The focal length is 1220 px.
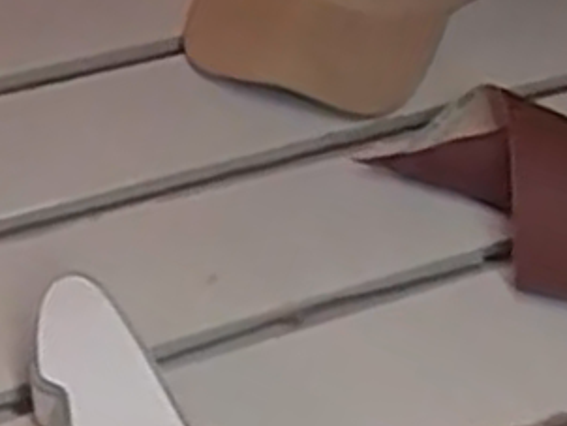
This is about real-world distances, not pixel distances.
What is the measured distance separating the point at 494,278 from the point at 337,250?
0.285 feet

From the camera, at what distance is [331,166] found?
0.70 m

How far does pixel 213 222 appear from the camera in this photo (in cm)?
68.1

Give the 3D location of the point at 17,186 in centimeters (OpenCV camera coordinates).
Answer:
(-14.8, -1.5, 68.2)

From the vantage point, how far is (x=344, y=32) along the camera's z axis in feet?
2.39

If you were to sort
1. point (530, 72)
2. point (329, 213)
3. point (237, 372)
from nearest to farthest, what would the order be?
point (237, 372), point (329, 213), point (530, 72)

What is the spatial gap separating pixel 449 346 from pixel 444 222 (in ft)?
0.24

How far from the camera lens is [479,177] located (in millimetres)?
678

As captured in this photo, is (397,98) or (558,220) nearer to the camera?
(558,220)

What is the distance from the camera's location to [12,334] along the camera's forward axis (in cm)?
62.2

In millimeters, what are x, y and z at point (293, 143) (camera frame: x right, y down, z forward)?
(6, -41, 714)

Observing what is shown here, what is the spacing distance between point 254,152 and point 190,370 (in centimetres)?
14.9

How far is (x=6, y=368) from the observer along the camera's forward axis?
24.19 inches

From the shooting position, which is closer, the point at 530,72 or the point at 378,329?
the point at 378,329

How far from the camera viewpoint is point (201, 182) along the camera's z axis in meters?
0.70

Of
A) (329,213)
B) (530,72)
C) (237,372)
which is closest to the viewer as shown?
(237,372)

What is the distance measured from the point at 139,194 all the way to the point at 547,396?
24.6 cm

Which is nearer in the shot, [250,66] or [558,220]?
[558,220]

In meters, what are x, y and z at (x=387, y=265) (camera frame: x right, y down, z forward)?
(0.057, 0.028, 0.670)

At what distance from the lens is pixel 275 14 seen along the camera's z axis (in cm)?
73.4

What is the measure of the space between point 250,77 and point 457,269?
0.17 m

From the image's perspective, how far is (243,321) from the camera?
0.65 metres

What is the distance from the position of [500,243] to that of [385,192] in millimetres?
69
